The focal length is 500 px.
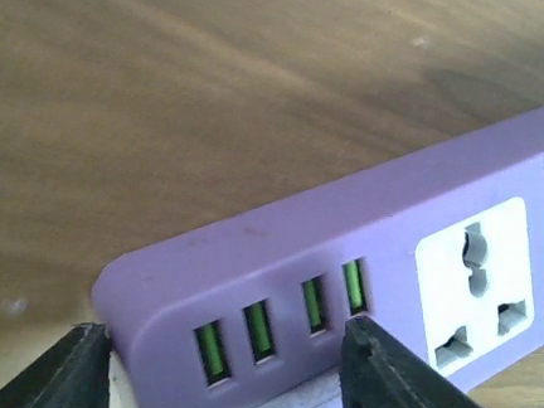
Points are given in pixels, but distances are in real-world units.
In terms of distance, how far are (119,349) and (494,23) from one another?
0.137 m

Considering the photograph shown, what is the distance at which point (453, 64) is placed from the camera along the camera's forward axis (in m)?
0.144

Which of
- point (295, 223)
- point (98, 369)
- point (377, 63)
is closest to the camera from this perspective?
point (98, 369)

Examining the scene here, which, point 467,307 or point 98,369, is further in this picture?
point 467,307

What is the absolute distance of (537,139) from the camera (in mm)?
132

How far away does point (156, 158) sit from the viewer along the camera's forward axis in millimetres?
106

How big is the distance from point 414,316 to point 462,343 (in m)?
0.019

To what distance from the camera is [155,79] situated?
10.3cm

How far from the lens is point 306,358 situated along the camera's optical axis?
96 mm

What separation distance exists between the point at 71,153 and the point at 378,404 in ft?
0.237

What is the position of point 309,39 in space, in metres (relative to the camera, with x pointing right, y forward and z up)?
(0.009, 0.120, 0.040)

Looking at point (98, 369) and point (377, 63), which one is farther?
point (377, 63)

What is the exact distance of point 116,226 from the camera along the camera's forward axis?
0.342ft

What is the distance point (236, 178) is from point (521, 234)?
67 millimetres

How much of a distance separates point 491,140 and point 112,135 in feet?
0.331

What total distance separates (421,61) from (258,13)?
0.051 meters

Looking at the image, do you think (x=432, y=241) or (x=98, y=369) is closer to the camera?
(x=98, y=369)

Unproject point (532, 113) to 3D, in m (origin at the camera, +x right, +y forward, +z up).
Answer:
(0.080, 0.159, 0.028)

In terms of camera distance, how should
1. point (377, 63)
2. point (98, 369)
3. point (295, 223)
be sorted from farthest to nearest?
1. point (377, 63)
2. point (295, 223)
3. point (98, 369)

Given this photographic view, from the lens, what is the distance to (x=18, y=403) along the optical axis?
0.064 meters

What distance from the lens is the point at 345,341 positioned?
0.296 ft

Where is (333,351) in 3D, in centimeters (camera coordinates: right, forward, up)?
(1.2, 9.9, -2.9)

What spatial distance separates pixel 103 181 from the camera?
10.1 cm
